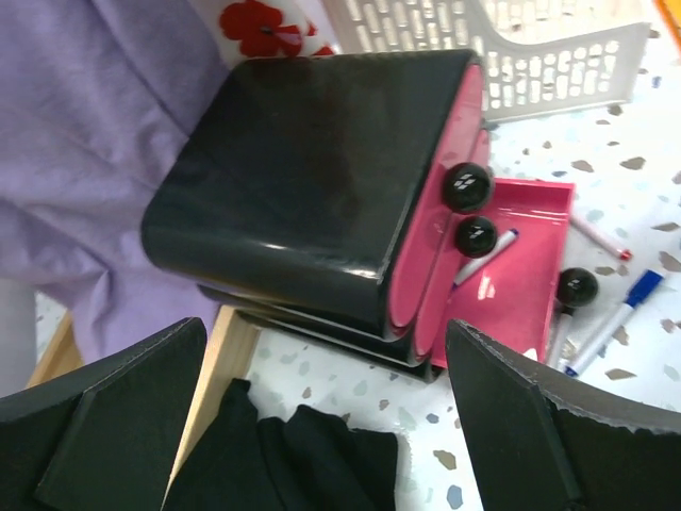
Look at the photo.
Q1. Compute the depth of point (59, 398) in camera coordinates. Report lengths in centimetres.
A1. ~7.7 cm

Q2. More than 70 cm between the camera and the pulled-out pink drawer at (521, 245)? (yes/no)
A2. No

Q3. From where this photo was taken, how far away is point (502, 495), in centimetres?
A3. ~9.6 cm

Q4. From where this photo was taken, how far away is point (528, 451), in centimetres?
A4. ~8.3 cm

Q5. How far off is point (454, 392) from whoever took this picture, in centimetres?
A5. ~13.6 cm

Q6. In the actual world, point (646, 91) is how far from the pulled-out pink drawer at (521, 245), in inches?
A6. ~8.3 in

